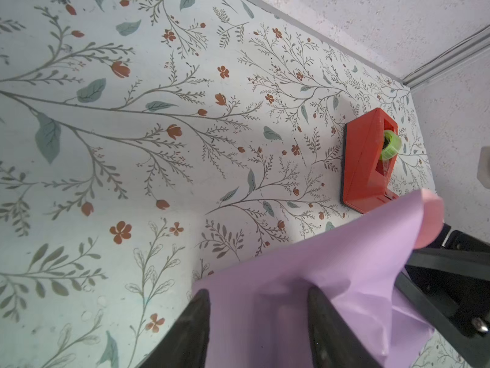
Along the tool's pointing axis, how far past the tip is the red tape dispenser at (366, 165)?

9.3 inches

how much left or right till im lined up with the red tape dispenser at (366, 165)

Right by 6.6 inches

